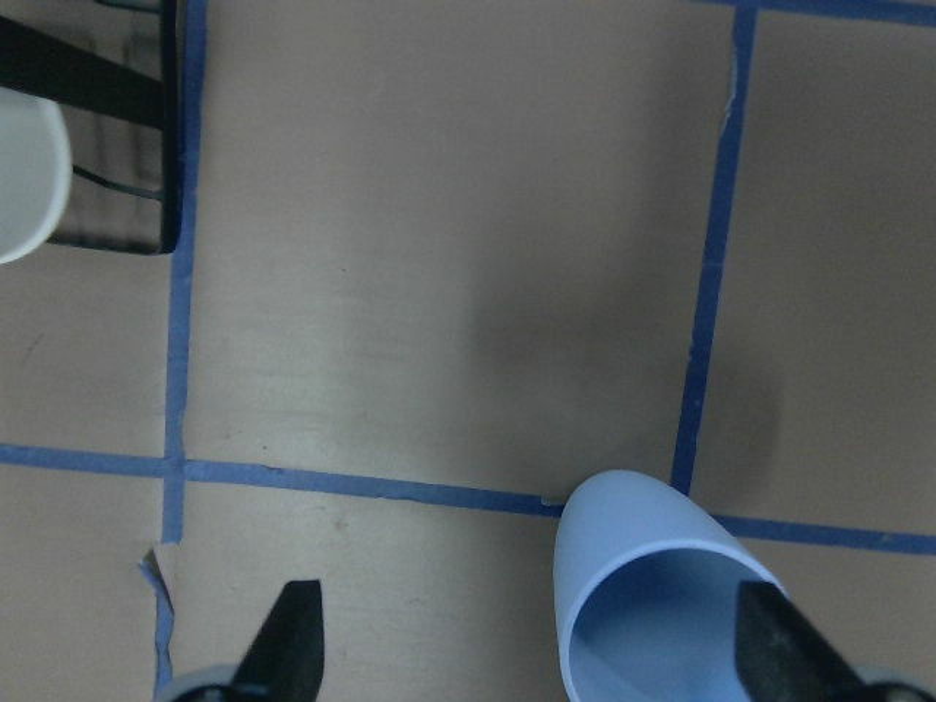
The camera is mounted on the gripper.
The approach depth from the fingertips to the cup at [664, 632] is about 12.1 cm.
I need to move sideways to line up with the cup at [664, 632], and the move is 6.9 cm to the right.
